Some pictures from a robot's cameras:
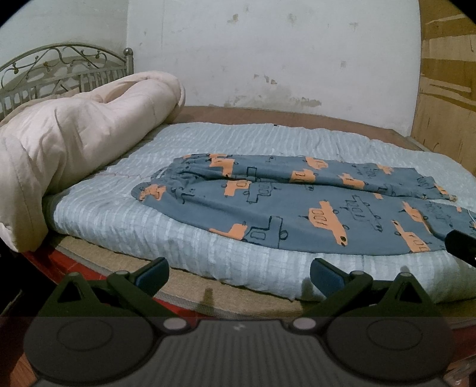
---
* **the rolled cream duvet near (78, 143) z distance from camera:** 0.359 metres
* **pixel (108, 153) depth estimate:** 0.445 metres
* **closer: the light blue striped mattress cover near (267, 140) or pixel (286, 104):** the light blue striped mattress cover near (267, 140)
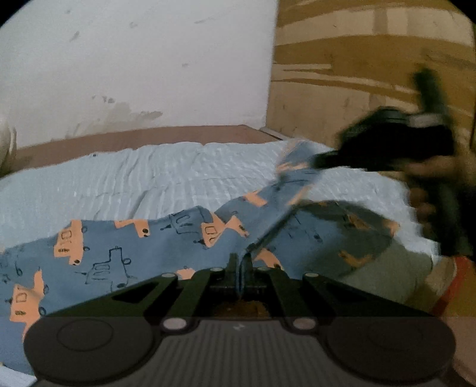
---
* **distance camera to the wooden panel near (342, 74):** 0.806 metres
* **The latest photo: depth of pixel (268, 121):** 1.499 metres
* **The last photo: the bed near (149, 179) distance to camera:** 0.422 metres
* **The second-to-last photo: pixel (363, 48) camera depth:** 1.034 metres
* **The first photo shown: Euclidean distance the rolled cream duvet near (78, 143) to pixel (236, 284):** 0.423 metres
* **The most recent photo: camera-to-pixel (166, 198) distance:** 0.355 metres
